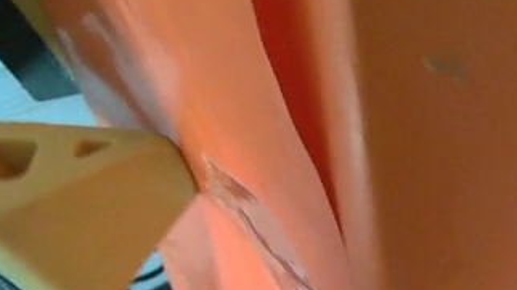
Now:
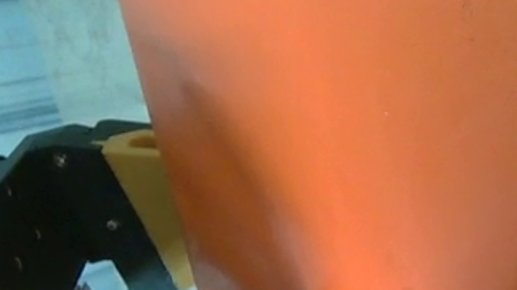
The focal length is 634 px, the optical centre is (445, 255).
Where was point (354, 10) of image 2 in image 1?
out of view
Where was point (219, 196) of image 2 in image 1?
out of view
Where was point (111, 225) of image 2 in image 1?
out of view
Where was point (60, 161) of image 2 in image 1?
out of view
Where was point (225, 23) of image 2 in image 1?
out of view
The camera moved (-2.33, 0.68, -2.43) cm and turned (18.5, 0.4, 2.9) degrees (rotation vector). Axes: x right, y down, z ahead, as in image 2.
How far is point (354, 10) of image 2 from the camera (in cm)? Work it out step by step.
Match in image 1: out of view, so can't triangulate
Estimated depth ~ 9.6 cm
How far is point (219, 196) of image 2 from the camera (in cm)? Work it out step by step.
Match in image 1: out of view, so can't triangulate
Estimated depth ~ 15.8 cm
